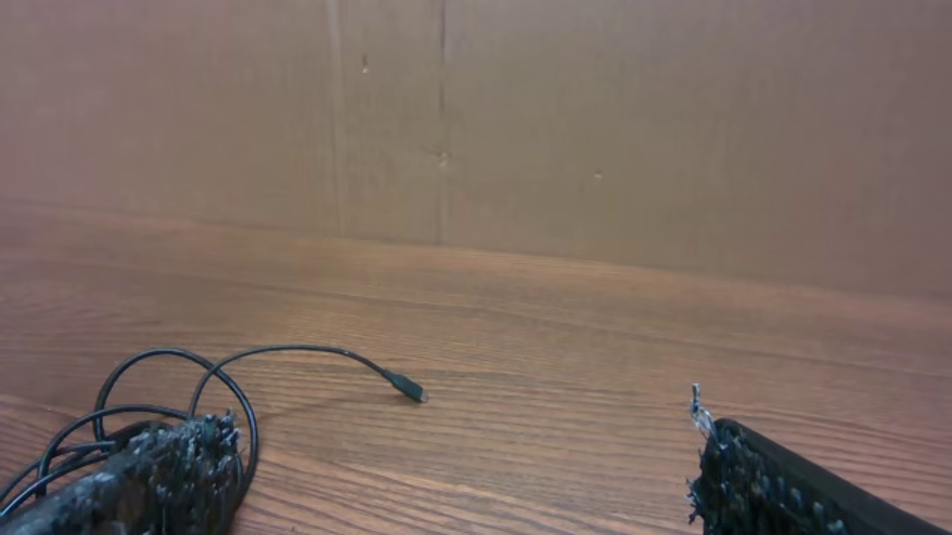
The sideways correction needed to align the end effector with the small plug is 2.1 in to the left.
